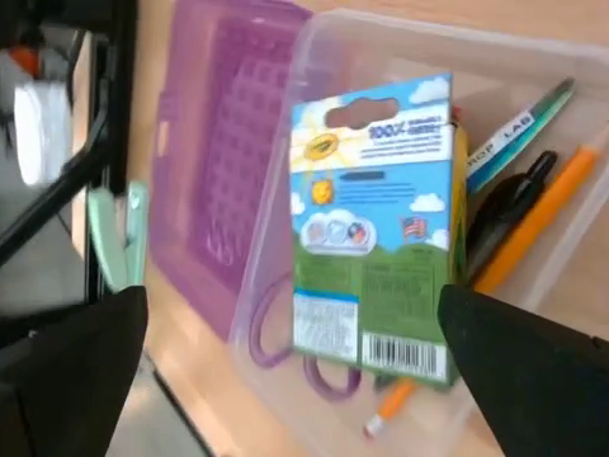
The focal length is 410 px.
- forward distance from the jaw tips along the approach axis to the orange pencil at (558, 193) (m): 0.045
- remaining gripper advance to the packet at (378, 229) (m): 0.055
- fingertips to the black pen at (505, 191) along approach axis (m): 0.058
- horizontal and vertical fingertip correction for the orange pencil at (558, 193) (m; positive means right and down): 0.099, -0.017
- gripper line to the black pen at (505, 191), vertical (wrist cam) (m; positive means down): -0.015
- TCP aim correction toward the packet at (378, 229) (m; use signs: + is right and down): 0.039, 0.000
